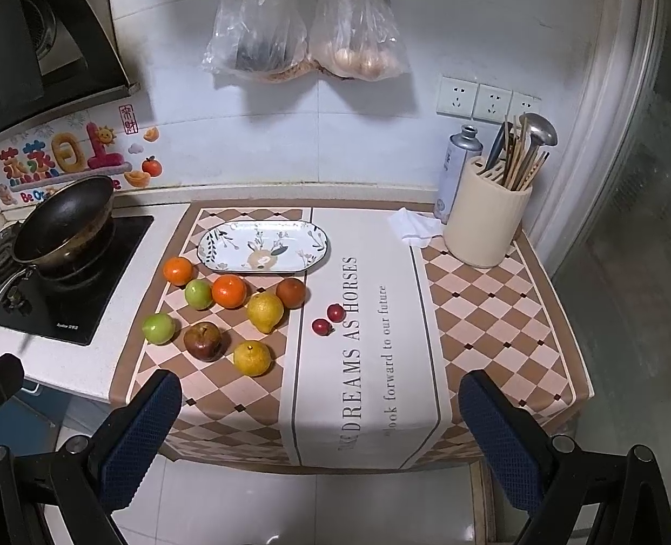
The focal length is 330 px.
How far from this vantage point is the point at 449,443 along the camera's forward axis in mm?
524

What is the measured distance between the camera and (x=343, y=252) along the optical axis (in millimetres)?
710

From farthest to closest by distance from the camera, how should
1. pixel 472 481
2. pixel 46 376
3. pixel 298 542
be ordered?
pixel 472 481 > pixel 298 542 > pixel 46 376

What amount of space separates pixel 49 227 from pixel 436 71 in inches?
39.81

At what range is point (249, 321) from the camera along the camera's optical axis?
0.58 meters

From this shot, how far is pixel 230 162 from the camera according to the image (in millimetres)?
769

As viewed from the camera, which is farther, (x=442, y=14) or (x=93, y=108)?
(x=93, y=108)

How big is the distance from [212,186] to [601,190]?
38.50 inches

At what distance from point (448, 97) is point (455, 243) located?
328 millimetres

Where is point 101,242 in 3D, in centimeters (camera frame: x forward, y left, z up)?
(61.6, 52.3, 7.0)

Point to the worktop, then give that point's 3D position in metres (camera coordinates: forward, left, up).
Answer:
(501, 342), at (0.562, -0.311, -0.130)

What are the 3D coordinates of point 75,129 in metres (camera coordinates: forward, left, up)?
(0.637, 0.697, 0.393)

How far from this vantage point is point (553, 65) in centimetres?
54.0

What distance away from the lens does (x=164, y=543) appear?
79.6 centimetres

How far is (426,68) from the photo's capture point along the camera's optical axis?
594mm

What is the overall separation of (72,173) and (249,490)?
121.7 cm

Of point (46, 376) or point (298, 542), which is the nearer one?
point (46, 376)

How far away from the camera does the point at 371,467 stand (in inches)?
24.89
